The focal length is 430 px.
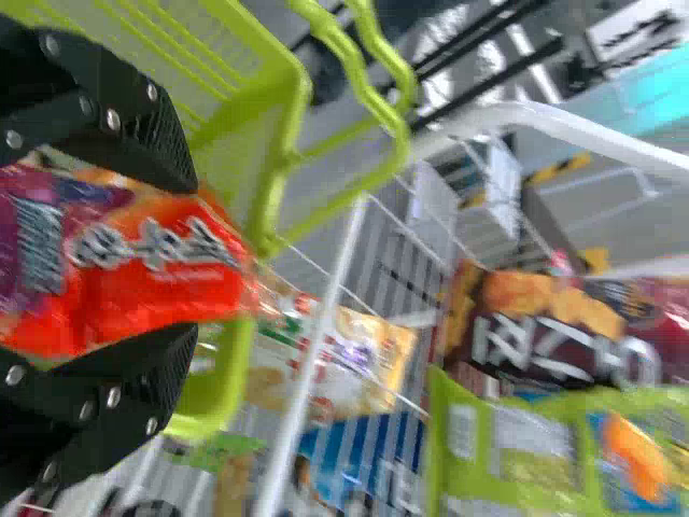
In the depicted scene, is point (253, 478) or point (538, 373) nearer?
point (538, 373)

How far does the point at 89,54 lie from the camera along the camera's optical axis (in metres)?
0.112

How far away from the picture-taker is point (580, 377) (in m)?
0.366

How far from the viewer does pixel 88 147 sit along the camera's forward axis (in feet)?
0.415

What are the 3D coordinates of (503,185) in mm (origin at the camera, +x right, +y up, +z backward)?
(722, 330, -1987)

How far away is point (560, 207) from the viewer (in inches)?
68.68

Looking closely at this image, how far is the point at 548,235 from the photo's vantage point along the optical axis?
54.16 inches

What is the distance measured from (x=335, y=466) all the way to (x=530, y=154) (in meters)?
2.279

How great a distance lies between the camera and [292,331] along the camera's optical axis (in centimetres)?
55.5

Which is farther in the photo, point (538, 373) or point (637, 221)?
point (637, 221)

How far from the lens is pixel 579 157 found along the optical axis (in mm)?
2045

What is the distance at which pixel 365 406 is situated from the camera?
52.4cm

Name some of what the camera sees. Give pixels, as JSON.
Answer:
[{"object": "orange-red bag", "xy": [162, 264]}]

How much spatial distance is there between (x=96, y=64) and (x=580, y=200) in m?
1.892

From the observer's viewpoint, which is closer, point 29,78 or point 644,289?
point 29,78

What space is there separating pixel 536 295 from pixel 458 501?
197mm

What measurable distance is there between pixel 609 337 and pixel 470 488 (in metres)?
0.179

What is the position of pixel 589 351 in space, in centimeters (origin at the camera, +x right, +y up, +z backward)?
(21.1, -8.4, -37.0)
